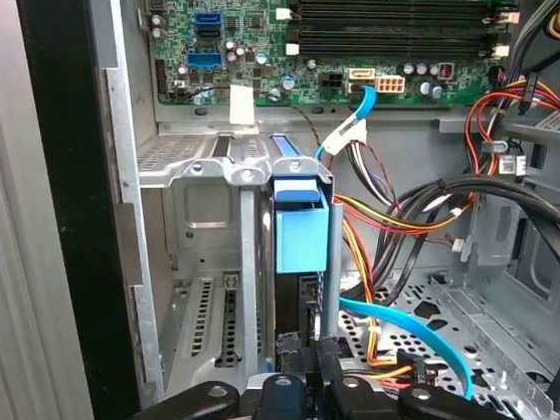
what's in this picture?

it's the inside of an open desktop computer case, with a circuit board at the top, a metal drive cage and lots of cables, and a black gripper at the bottom.

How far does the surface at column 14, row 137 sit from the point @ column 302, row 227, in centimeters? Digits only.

24.7

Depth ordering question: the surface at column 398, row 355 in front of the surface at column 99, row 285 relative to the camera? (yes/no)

no

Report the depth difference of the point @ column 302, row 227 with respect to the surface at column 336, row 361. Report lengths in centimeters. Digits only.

2.7

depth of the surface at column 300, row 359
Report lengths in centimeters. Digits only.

14.7

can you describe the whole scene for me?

an open computer case fills most of the view, with a circuit board along the top and a metal drive cage below it holding a blue plastic part. bundles of colourful wires and black cables run down the right side over a perforated metal panel. a black gripper reaches in from the bottom edge.

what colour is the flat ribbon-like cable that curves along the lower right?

it's bright blue.

